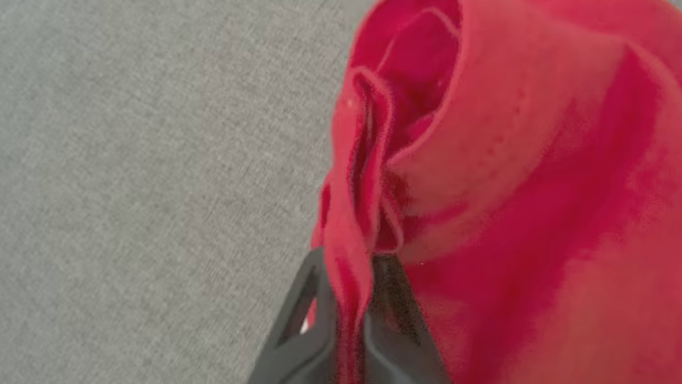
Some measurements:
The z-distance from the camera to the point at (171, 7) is 8 inches.
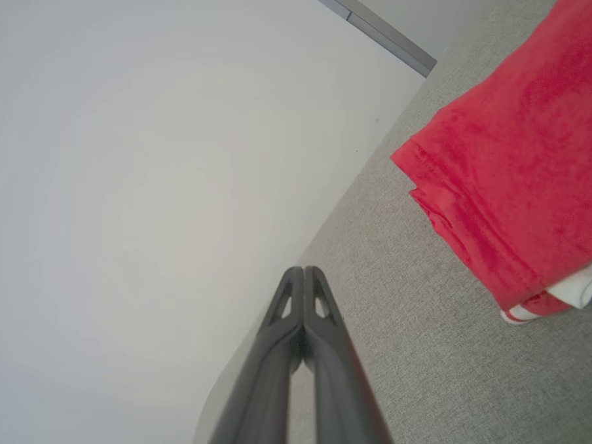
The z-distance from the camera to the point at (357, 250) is 13 inches.
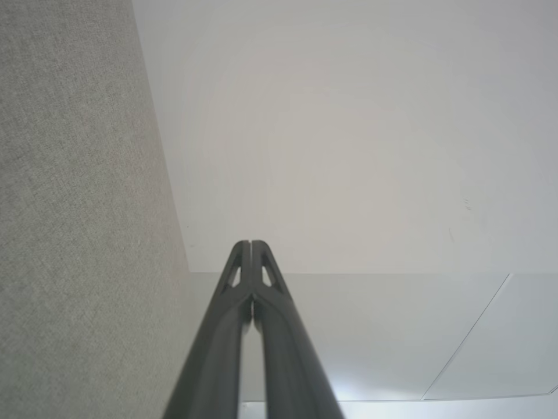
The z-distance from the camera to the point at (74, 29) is 7 inches.
